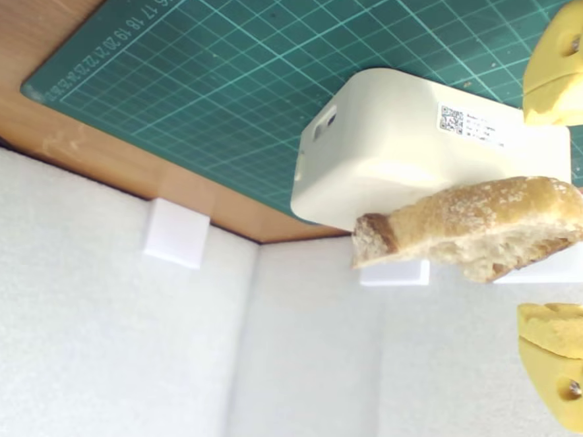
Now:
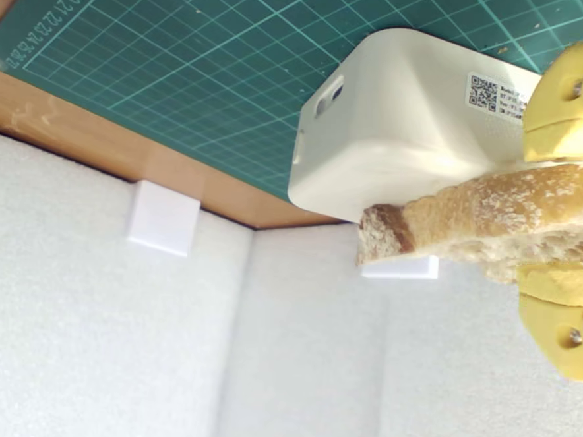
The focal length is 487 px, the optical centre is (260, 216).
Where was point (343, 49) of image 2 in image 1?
[336, 84]
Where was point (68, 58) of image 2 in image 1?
[101, 92]
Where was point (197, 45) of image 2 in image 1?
[213, 82]
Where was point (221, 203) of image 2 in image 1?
[230, 219]
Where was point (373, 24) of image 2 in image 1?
[359, 65]
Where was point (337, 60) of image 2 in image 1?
[330, 93]
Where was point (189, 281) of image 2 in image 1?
[200, 292]
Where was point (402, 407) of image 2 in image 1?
[398, 403]
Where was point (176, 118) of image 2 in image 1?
[191, 142]
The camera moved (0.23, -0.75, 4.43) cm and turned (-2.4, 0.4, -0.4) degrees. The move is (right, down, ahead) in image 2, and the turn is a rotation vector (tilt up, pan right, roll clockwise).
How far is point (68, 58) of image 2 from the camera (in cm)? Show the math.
In image 1: (101, 92)
Lens distortion: small
Corrected for the turn = (101, 92) rotated by (2.4, -0.4, 0.4) degrees = (96, 69)
Shift in x = 96 - 68 = 28 px
Pixels from centre = 96 - 260 = -164 px
Depth = (focal length × move right - pixels from centre × move ahead) / shift = (487 × 0.23 - (-164) × 4.43) / 28 = (112.01 - (-726.52)) / 28 = 838.53 / 28 = 29.9 cm
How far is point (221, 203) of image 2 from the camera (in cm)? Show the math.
In image 1: (230, 219)
Lens distortion: small
Corrected for the turn = (230, 219) rotated by (2.4, -0.4, 0.4) degrees = (227, 198)
Shift in x = 227 - 221 = 6 px, too small to triangulate
Depth by eye ≈ 56.7 cm
